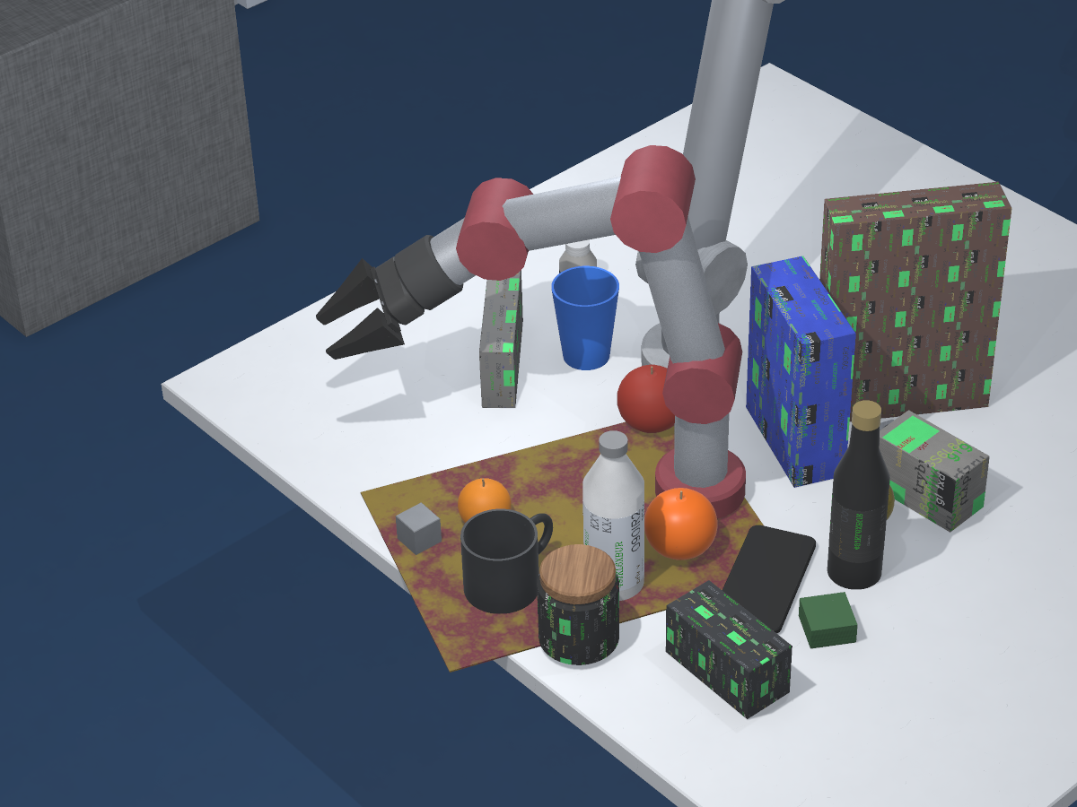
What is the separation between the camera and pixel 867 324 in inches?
111.73

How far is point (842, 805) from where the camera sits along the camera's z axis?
2470 mm

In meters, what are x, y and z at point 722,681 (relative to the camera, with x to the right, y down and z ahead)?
(0.191, 0.288, 2.569)

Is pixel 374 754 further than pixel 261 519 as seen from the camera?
No

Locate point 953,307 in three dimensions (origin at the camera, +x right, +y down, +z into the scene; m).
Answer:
(0.475, -0.110, 2.839)

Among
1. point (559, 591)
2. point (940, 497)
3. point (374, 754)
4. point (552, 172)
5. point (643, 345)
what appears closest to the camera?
point (559, 591)

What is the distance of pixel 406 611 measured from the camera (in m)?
4.000

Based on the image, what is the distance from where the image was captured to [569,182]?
10.924 feet

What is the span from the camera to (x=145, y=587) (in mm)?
4057

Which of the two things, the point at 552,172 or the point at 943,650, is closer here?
the point at 943,650

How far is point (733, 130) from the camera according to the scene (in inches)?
110.32

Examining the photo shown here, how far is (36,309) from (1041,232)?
6.809 feet

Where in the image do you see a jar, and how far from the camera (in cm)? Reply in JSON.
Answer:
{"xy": [578, 604], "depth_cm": 256.9}

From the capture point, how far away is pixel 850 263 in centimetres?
277.9

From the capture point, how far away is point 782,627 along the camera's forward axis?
266.0 cm

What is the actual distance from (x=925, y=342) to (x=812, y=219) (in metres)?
0.429

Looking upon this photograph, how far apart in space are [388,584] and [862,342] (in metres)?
1.395

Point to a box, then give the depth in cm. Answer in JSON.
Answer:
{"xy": [933, 471], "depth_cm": 274.6}

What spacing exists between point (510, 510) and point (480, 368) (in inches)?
10.95
